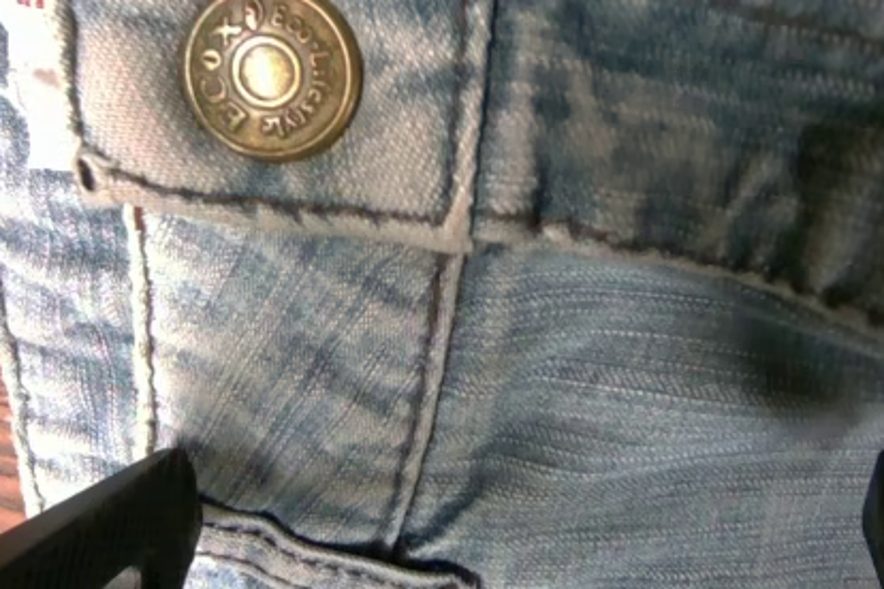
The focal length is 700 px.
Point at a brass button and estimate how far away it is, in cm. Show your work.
Pixel: (272, 54)
Endpoints: (184, 70), (359, 70)
Size in the image = 359 - 184 = 175 px
Real size ~ 2.1 cm
Depth = focal length * real size / size in the image = 700 * 2.1 / 175 = 8.4 cm
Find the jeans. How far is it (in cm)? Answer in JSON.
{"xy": [752, 214], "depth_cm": 9.1}
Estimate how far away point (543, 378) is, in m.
0.10
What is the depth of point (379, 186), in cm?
8.8
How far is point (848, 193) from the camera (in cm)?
9.0
